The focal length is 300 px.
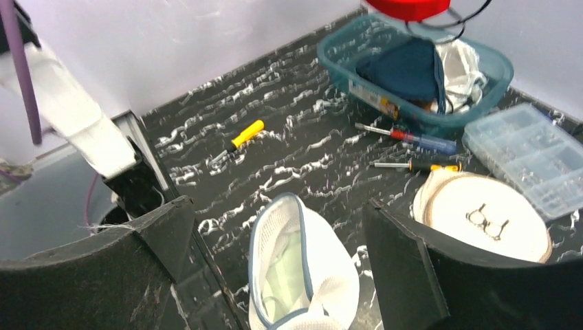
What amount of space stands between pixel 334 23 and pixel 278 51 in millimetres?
205

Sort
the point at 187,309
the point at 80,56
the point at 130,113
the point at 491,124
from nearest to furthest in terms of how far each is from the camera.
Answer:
the point at 187,309 → the point at 491,124 → the point at 80,56 → the point at 130,113

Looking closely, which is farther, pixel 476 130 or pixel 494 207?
pixel 476 130

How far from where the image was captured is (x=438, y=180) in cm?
49.8

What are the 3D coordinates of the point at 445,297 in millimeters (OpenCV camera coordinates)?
(37, 31, 70)

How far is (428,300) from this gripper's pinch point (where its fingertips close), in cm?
8.5

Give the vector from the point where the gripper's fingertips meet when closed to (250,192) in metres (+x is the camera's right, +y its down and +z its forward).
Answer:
(-0.070, 0.029, 0.409)

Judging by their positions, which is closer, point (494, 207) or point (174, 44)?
point (494, 207)

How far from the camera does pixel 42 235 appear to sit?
21.97 inches

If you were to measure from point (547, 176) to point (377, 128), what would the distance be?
0.287 metres

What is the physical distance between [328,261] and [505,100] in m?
0.547

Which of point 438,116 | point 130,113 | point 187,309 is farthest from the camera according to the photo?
point 130,113

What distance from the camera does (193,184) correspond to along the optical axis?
585mm

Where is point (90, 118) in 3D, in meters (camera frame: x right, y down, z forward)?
(-0.255, -0.063, 0.374)

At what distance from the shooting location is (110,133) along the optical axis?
0.405 metres

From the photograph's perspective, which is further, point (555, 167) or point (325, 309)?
point (555, 167)

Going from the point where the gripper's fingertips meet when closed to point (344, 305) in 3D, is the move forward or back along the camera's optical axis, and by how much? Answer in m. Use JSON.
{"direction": "forward", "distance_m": 0.231}

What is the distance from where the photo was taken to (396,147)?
58.1 cm

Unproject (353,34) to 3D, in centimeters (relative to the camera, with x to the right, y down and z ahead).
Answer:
(15.0, -32.9, 72.8)

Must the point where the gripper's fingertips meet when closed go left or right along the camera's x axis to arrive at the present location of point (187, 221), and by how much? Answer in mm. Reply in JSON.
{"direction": "left", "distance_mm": 41}

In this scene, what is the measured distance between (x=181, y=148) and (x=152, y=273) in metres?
0.583

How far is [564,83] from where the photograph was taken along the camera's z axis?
0.583 m

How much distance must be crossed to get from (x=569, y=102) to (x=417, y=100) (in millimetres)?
320

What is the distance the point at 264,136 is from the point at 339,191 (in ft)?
0.681

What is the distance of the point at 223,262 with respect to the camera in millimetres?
486

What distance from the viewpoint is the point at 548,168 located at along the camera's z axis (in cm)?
47.6

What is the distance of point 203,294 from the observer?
0.460 metres
